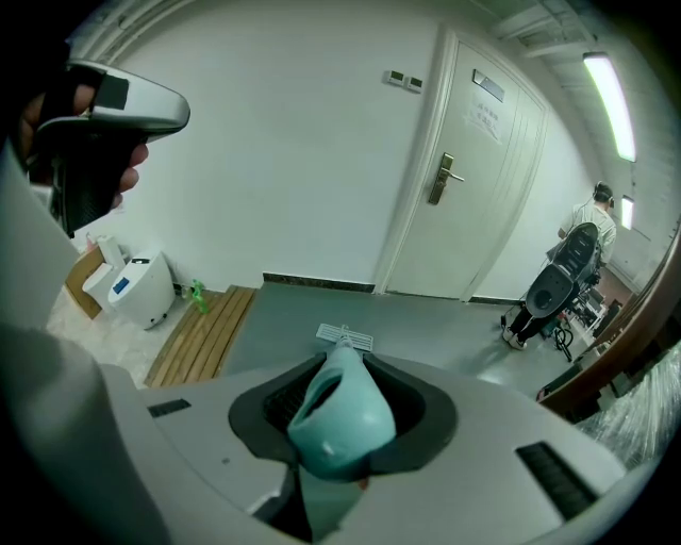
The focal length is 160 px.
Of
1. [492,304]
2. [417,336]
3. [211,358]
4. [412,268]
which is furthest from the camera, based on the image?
[492,304]

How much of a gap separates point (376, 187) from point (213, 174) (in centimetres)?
115.3

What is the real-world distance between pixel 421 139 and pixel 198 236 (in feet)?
6.136

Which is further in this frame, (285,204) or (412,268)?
(412,268)

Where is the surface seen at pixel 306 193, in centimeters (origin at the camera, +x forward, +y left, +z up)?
(99.2, 24.6, 54.3)

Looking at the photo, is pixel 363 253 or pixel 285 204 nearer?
pixel 285 204

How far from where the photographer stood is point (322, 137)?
0.795 meters

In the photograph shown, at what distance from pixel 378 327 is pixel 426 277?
0.697 metres

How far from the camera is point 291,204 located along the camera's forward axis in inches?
40.59

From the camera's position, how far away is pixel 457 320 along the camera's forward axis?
1.401 meters

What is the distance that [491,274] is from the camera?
56.51 inches

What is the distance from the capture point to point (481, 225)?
1129 mm

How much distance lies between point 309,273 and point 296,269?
113 millimetres

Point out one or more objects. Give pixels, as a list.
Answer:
- mop handle [338,413]

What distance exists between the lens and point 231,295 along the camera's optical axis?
4.382 ft

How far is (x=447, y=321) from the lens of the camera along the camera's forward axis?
136.7cm

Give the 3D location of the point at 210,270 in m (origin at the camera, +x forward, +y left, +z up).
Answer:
(1.313, 1.314, 0.035)

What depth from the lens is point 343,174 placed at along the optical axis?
0.930 meters
